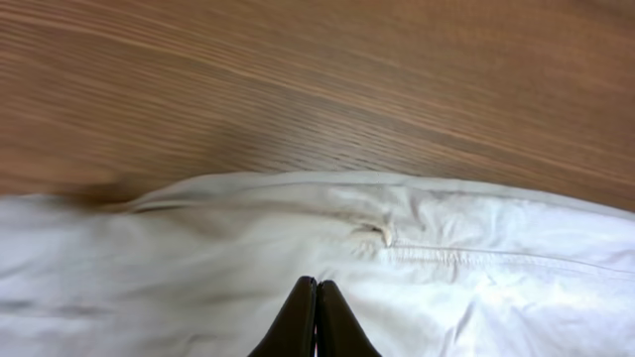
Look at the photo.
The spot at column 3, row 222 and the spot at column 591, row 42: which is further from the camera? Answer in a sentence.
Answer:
In terms of distance to the camera, between the spot at column 3, row 222 and the spot at column 591, row 42 the larger belongs to the spot at column 591, row 42.
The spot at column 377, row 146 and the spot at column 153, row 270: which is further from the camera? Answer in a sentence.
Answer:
In terms of distance to the camera, between the spot at column 377, row 146 and the spot at column 153, row 270 the larger belongs to the spot at column 377, row 146.
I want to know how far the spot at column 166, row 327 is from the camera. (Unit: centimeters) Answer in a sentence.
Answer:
Relative to the camera, the spot at column 166, row 327 sits at a depth of 20.9 cm.
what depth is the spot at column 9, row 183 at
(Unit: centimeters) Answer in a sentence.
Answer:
The distance from the camera to the spot at column 9, row 183 is 20.1 cm.
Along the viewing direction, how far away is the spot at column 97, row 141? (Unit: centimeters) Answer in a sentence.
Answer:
Relative to the camera, the spot at column 97, row 141 sits at a depth of 21.2 cm.
